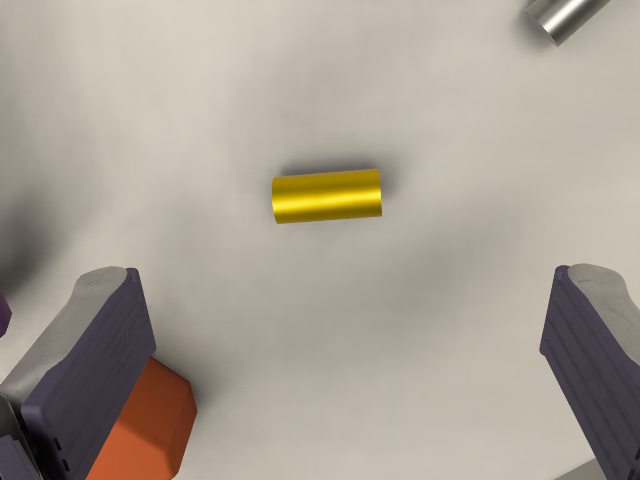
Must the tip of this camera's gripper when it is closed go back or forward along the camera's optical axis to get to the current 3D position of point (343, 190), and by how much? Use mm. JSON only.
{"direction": "forward", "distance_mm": 45}

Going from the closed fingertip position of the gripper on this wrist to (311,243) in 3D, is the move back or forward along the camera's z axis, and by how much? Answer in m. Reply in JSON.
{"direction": "forward", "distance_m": 0.072}

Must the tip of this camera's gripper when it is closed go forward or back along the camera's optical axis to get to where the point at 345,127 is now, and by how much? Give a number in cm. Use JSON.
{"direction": "forward", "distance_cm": 4.9}

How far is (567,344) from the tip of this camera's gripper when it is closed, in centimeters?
5.0

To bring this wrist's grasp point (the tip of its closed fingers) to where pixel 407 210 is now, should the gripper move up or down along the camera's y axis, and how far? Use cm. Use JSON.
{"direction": "up", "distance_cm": 2.6}

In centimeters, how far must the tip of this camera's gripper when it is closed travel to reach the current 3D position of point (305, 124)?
7.4

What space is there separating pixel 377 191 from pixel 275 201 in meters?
0.033

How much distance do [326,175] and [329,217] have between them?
0.014m

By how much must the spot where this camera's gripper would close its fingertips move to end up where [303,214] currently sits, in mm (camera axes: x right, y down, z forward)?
(-11, -24, 48)

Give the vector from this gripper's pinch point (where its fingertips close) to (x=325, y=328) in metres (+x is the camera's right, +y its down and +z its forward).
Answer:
(-0.003, 0.020, 0.092)

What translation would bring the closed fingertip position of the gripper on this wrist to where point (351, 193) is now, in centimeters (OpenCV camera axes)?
(0.5, -3.1, 4.4)

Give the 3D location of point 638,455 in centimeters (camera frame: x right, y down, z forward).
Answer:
(5.3, 3.6, 9.3)

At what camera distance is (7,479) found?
3.23 inches

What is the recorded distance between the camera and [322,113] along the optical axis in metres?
0.183

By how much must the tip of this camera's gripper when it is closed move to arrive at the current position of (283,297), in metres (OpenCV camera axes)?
(-0.020, 0.007, 0.085)

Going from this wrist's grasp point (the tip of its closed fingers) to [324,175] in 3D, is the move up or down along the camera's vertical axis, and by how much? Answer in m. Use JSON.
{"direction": "up", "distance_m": 0.037}

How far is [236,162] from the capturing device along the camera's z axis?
0.193 m

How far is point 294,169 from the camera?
0.633ft

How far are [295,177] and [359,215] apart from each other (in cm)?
2.5

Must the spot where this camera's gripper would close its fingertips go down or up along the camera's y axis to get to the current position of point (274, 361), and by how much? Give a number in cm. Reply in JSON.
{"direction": "down", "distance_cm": 3.6}
